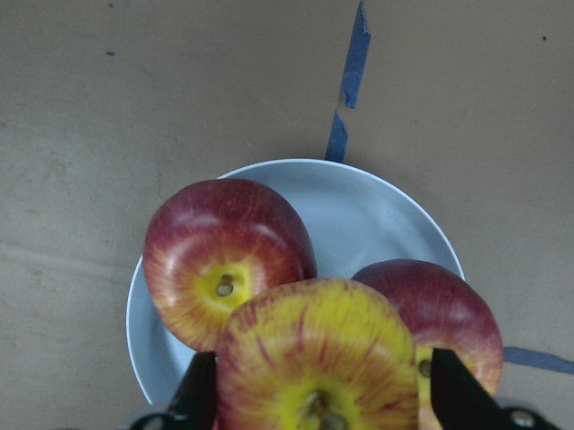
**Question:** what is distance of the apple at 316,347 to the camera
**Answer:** Somewhere near 11.8 centimetres.

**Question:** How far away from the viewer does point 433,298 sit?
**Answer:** I'd estimate 17.6 centimetres.

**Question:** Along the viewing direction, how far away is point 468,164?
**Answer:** Approximately 23.1 centimetres.

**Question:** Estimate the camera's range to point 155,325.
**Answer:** I'd estimate 23.9 centimetres.

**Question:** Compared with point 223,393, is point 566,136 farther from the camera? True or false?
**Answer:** true

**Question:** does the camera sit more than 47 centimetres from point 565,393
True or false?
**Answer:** false

